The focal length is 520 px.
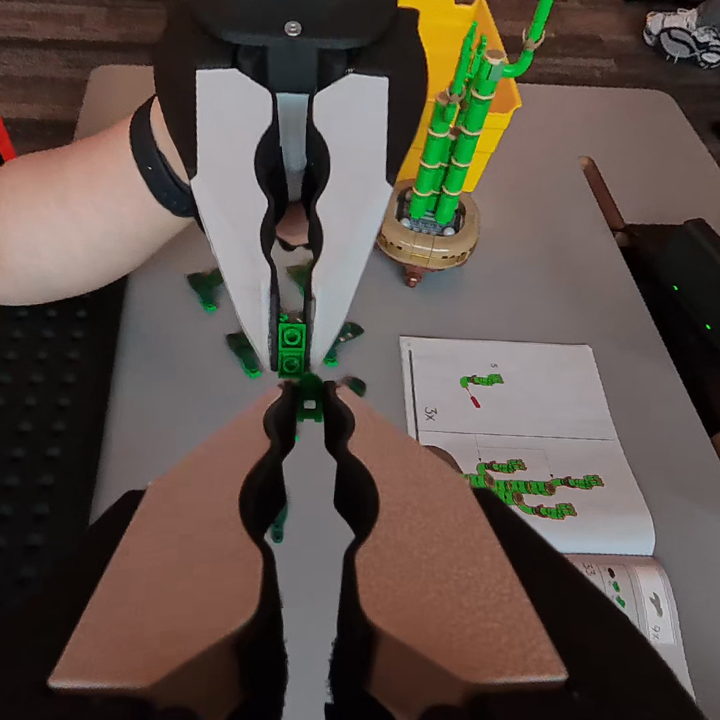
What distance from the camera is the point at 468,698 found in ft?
0.193

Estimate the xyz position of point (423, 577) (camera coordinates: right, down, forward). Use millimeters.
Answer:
(9, 33, 75)

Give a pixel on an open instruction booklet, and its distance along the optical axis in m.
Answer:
[518,417], 0.449 m

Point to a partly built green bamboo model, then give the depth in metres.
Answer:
(450, 147), 0.461 metres

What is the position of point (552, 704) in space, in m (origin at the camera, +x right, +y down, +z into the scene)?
(0.022, 0.041, 0.059)

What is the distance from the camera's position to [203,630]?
0.064 metres

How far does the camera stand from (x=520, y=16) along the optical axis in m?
2.619

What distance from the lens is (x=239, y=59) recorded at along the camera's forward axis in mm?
190

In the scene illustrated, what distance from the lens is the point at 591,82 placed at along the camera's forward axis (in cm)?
233.9

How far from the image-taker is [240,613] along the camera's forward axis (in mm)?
67

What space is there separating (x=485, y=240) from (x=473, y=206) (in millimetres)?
64

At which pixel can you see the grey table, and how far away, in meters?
[539,296], 0.540 meters

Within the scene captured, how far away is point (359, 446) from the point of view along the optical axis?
106mm

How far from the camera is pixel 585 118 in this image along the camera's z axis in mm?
747
